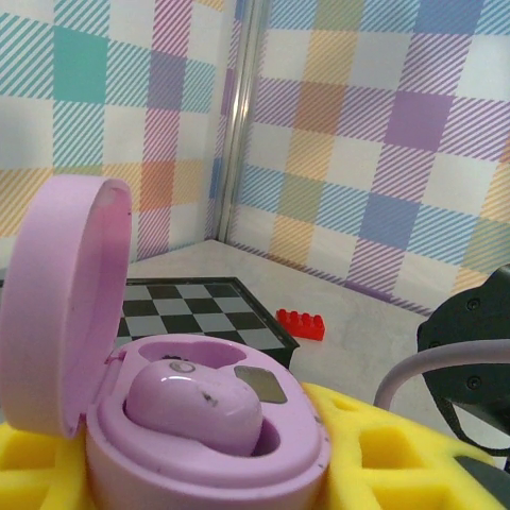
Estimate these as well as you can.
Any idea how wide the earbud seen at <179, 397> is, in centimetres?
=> 1.1 cm.
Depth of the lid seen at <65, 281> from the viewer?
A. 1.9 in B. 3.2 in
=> A. 1.9 in
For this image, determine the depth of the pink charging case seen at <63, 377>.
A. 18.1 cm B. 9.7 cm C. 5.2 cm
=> C. 5.2 cm
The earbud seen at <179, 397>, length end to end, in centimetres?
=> 2.0 cm.
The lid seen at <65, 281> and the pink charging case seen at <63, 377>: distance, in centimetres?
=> 1.3 cm.
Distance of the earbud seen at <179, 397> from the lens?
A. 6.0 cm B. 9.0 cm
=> A. 6.0 cm
